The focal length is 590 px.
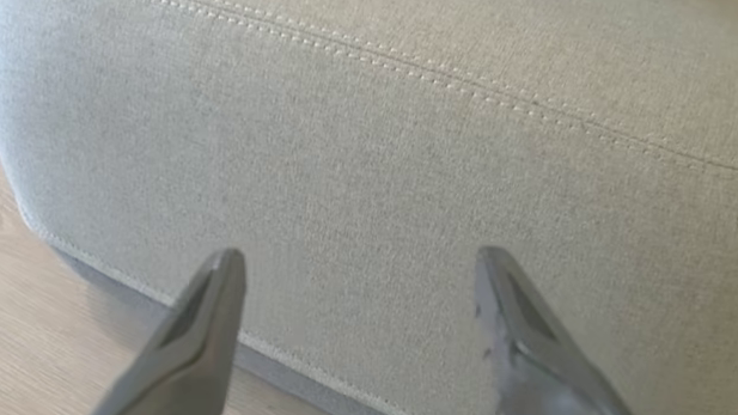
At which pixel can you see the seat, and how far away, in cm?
(391,142), 28.9 cm

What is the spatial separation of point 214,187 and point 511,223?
176 millimetres

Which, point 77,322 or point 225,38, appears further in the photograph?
point 77,322

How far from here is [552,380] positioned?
7.4 centimetres

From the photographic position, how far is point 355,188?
306 mm

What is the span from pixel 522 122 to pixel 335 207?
4.25 inches

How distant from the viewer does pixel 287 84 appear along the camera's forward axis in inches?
12.04

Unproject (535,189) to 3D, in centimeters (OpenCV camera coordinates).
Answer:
(7.6, -0.8, 26.7)

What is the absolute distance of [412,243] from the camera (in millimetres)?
304

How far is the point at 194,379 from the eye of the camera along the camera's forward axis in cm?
8.2

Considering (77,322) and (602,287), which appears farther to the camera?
(77,322)

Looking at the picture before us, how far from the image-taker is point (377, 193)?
0.987ft

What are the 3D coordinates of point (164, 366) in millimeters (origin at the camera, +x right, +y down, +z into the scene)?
(-28, 22, 80)

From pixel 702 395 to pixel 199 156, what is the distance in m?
0.295

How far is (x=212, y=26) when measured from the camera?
0.320m

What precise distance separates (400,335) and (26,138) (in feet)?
0.969

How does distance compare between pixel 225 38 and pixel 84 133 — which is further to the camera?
pixel 84 133

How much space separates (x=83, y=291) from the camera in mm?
591
